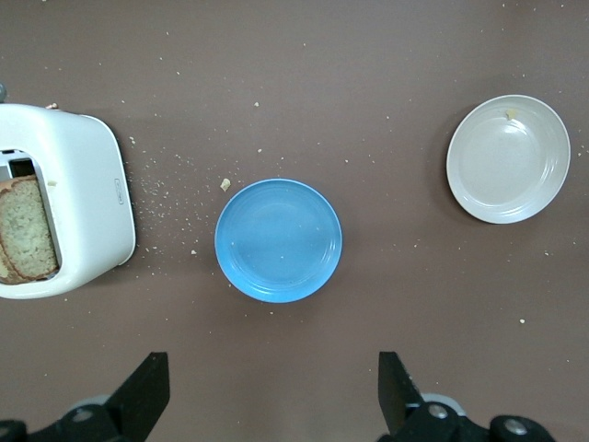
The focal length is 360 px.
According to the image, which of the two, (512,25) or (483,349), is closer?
(512,25)

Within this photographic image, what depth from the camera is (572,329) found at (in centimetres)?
63.3

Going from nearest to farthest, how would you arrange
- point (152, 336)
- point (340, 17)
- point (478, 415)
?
point (340, 17)
point (152, 336)
point (478, 415)

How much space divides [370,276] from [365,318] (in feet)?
0.245

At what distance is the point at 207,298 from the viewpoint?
594 mm

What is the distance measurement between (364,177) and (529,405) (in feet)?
1.741

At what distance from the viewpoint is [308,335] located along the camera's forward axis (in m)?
0.614

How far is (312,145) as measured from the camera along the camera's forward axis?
558 millimetres

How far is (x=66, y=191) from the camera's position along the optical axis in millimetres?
404

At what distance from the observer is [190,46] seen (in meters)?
0.524

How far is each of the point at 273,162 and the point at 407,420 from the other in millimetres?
487

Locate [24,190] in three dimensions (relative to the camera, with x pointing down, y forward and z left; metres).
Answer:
(-0.038, 0.380, 0.294)

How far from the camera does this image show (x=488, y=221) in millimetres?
566

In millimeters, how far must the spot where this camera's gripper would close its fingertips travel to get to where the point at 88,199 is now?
379

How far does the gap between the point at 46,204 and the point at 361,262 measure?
444mm

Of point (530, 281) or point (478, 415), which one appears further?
point (478, 415)

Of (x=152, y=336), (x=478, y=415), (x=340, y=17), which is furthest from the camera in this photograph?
(x=478, y=415)

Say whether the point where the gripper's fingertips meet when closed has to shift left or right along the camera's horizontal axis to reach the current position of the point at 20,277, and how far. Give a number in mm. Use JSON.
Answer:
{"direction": "left", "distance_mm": 312}

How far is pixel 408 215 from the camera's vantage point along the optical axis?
0.582 m

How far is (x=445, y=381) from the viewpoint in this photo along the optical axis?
641 mm

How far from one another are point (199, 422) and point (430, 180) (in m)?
0.580

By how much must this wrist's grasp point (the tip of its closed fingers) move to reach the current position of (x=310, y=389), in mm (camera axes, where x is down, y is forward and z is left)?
(229, 467, -33)

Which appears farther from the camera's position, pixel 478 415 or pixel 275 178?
pixel 478 415

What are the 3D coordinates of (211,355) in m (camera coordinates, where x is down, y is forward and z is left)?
(0.225, 0.613, 0.149)

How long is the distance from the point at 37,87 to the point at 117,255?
28.0 centimetres

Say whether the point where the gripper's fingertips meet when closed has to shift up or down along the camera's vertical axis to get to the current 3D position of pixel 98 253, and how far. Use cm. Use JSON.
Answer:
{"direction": "up", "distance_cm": 2.6}

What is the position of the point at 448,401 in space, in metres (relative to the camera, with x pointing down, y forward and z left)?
(0.321, 0.641, -0.274)
